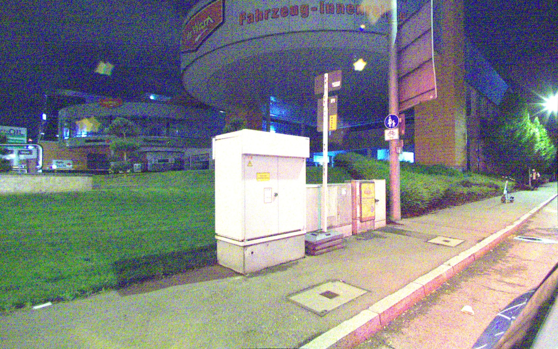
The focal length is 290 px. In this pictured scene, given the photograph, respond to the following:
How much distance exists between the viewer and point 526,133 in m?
28.0

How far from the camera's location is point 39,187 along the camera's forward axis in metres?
6.45

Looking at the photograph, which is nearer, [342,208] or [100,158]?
[342,208]

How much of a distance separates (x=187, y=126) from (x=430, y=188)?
58080 mm

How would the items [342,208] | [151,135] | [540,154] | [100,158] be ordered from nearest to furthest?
[342,208]
[540,154]
[151,135]
[100,158]

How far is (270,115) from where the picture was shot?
49995 millimetres

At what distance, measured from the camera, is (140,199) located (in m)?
6.84

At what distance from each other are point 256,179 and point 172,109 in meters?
49.8

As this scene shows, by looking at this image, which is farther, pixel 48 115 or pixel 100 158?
pixel 100 158

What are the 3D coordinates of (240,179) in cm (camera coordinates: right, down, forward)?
(-48, 11, 393)

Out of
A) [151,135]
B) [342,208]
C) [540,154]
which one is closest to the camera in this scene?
[342,208]

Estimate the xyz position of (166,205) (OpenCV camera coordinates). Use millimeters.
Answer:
(-2544, 783, 6774)

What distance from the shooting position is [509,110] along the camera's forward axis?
30189 mm

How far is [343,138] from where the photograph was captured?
48749 millimetres

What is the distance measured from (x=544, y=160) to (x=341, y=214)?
37310 millimetres

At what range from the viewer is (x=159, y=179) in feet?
36.9

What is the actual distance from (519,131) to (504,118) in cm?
189

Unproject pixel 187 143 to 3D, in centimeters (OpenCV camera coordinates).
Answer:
(-1539, -471, 5077)

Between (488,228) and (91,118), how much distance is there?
6124 cm

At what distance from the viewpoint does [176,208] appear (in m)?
6.63

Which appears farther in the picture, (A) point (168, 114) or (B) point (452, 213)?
(A) point (168, 114)

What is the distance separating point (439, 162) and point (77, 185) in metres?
25.9

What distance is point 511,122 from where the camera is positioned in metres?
29.4
